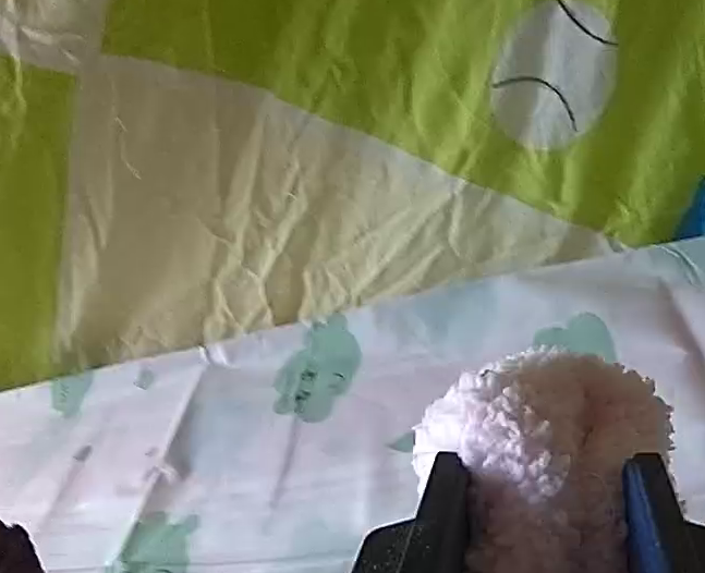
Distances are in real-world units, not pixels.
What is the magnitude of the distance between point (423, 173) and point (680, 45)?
0.441 feet

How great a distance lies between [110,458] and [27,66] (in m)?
0.19

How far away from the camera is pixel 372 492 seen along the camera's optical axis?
9.33 inches

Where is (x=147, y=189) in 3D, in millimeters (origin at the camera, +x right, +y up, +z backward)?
(-110, 50, -339)

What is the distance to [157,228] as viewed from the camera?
35.4cm

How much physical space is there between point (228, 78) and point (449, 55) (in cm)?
10.5

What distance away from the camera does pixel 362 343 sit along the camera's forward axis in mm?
323

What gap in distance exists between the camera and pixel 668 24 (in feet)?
0.83

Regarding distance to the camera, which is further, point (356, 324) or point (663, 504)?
point (356, 324)

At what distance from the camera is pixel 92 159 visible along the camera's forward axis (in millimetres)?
327

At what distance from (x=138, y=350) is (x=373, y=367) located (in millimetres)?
173

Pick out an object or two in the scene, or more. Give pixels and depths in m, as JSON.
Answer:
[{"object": "fluffy pink scrunchie", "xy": [542, 532], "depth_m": 0.097}]

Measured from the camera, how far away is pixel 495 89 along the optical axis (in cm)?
28.7

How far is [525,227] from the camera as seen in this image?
318mm

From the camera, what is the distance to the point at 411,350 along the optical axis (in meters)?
0.30

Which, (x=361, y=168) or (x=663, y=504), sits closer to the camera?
(x=663, y=504)

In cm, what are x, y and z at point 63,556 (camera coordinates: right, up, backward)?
(-13.8, -11.6, -26.6)

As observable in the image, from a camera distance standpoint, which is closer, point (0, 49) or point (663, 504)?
point (663, 504)
